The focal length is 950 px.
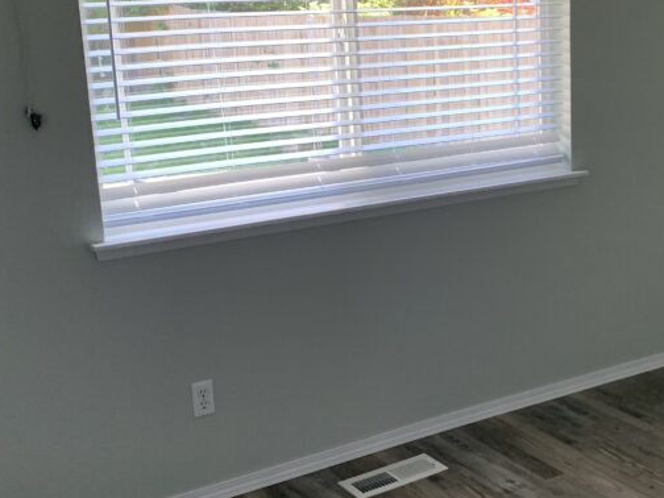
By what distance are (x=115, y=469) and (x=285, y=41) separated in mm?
1401

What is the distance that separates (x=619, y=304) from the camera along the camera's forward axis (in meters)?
3.78

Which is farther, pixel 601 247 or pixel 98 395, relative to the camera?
pixel 601 247

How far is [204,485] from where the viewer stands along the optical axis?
3092 millimetres

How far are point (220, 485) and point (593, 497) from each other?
117 cm

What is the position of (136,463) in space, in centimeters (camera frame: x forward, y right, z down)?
(298, -58, 64)

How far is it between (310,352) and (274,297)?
0.24 m

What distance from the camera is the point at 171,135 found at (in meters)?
2.91

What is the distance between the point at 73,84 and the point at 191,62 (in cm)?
37

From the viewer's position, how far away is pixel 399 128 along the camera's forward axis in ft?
10.7

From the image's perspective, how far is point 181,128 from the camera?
9.57 feet

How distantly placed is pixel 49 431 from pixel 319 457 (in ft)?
2.91

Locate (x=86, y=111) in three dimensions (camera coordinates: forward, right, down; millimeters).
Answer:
(2729, -681, -386)

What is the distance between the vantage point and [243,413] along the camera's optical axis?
3.11m

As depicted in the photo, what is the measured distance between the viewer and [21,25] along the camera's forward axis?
2.62 metres

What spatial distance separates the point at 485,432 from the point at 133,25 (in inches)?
72.2

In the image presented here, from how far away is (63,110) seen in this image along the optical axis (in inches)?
106

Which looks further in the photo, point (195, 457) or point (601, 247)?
point (601, 247)

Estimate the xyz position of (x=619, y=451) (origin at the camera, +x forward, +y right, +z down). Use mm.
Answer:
(3199, 979, 689)

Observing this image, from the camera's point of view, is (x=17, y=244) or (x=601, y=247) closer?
(x=17, y=244)

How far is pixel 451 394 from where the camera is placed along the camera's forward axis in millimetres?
3482
